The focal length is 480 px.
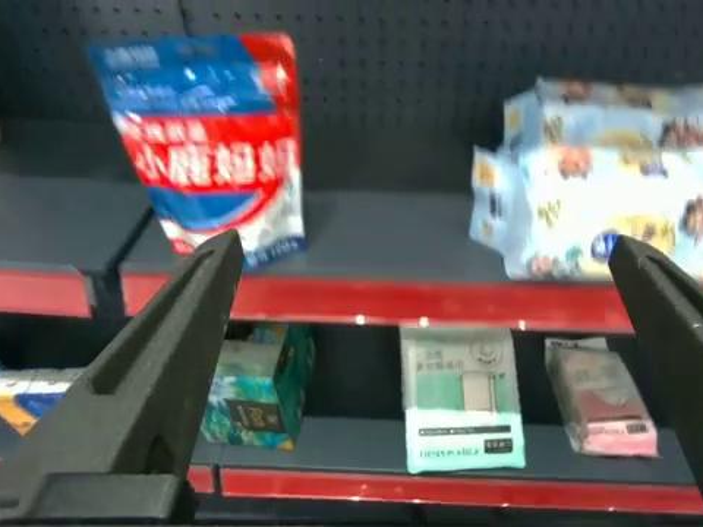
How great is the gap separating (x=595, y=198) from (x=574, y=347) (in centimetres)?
52.7

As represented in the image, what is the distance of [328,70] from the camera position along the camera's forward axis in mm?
623

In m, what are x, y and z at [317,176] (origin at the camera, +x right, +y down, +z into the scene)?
(-0.037, -0.100, 0.567)

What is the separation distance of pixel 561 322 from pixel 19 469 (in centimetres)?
43.2

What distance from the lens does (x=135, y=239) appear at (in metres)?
0.492

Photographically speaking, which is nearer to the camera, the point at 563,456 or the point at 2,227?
the point at 2,227

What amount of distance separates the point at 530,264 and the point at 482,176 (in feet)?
0.288

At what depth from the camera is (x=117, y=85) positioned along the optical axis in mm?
386

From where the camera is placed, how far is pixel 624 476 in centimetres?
67.5

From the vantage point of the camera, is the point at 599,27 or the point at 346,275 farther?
the point at 599,27

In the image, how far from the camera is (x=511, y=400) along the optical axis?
0.698 meters

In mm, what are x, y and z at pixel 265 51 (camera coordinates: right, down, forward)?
(-62, -158, 370)

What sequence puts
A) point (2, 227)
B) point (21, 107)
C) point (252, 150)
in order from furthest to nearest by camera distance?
point (21, 107) > point (2, 227) > point (252, 150)

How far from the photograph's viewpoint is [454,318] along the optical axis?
43.8 cm

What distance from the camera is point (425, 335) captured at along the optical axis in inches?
29.02

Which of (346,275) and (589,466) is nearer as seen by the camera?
(346,275)

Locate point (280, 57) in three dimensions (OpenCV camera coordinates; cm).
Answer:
(-5.2, -15.4, 37.1)

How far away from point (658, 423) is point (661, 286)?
2.669 feet

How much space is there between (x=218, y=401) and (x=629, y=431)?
1.957 feet

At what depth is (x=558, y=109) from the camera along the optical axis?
466 mm

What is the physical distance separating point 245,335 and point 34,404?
29.1cm

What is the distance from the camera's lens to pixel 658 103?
0.463m

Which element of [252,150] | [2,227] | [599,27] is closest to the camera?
[252,150]
